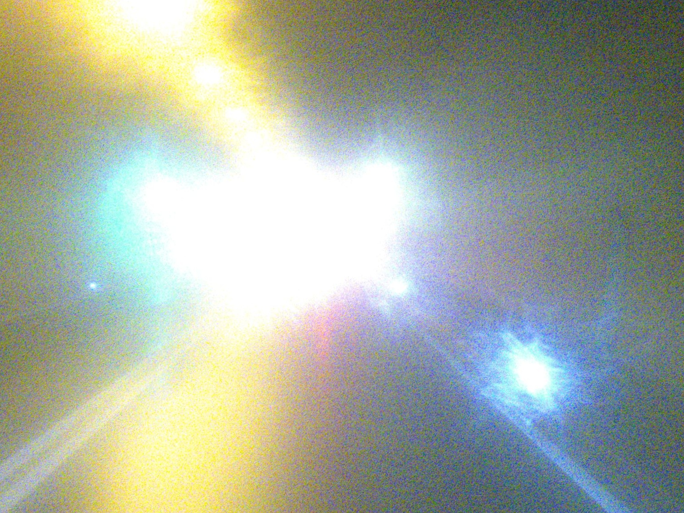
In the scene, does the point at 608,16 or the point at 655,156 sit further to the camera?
the point at 608,16

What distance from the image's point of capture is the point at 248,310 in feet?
107

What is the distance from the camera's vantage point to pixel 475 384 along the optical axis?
56.2 feet

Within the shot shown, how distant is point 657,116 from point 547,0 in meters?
4.44

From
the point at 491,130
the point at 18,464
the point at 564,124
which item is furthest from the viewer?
the point at 491,130

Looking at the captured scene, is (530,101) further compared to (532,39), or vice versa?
(530,101)

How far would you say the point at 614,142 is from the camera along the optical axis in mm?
18447

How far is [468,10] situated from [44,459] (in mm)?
14389

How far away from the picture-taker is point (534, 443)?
12.1m

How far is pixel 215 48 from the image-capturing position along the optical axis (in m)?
27.6

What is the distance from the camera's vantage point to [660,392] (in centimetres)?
1430

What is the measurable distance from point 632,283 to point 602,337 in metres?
0.75

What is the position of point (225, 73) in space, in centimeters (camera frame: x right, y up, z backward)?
(-248, 387, -3313)

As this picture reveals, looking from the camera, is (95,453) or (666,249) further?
(666,249)

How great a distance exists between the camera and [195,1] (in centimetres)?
2226

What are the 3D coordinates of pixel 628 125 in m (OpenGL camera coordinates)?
(3.22, 1.47, -17.63)

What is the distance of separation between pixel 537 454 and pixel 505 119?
17336mm

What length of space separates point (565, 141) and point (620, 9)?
18.1 ft

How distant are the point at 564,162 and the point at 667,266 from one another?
274 inches

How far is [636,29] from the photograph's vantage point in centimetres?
1608

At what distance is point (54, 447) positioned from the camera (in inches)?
453

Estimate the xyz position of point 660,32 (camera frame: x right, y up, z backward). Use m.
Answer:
(3.04, 2.13, -14.96)

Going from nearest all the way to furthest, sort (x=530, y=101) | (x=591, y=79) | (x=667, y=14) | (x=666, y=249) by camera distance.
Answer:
(x=667, y=14) < (x=666, y=249) < (x=591, y=79) < (x=530, y=101)
